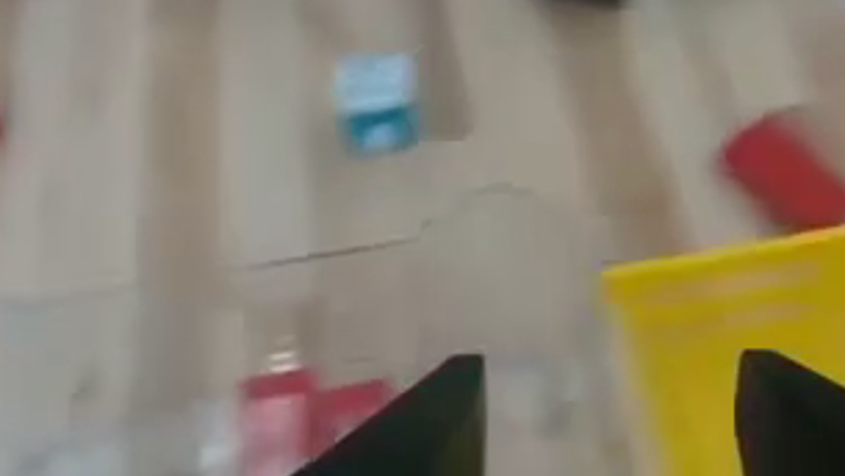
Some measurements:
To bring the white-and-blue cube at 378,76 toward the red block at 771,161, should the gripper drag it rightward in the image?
yes
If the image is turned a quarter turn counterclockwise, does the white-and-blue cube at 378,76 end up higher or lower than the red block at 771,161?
lower
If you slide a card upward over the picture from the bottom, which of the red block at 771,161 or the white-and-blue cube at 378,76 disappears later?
the white-and-blue cube
